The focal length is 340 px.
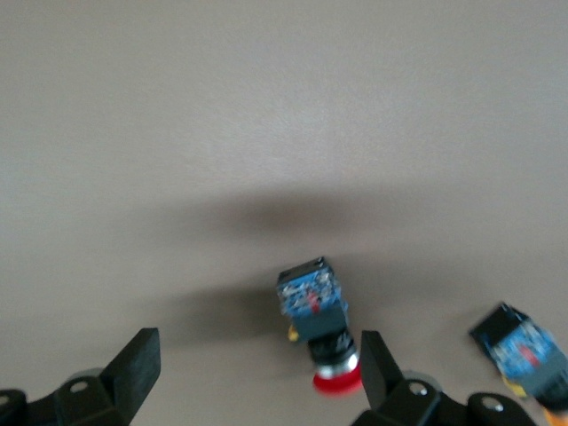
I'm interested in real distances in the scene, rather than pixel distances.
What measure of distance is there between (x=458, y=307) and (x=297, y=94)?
17.7 centimetres

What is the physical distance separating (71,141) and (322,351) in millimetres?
210

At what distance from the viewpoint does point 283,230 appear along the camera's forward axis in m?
0.23

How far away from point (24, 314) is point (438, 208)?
29.3 centimetres

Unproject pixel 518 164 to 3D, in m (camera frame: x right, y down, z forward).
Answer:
(0.150, -0.032, 0.219)

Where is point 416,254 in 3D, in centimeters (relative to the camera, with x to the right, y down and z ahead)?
(8.6, 2.6, 22.7)

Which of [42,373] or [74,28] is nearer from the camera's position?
[74,28]

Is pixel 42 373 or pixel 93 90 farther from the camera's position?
pixel 42 373

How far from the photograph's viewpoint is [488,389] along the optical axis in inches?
9.35

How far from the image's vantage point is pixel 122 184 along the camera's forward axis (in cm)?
22.6

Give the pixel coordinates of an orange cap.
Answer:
[556,419]

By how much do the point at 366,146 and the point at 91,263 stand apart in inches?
7.86

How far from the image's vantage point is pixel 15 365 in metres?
0.24

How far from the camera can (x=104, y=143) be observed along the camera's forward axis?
8.78 inches

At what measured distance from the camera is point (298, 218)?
226 millimetres

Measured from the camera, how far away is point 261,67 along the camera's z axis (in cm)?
21.5

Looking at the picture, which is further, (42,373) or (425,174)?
(42,373)

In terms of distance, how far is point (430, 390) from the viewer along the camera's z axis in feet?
0.34

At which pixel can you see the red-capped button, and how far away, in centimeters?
(321, 330), 20.6 centimeters
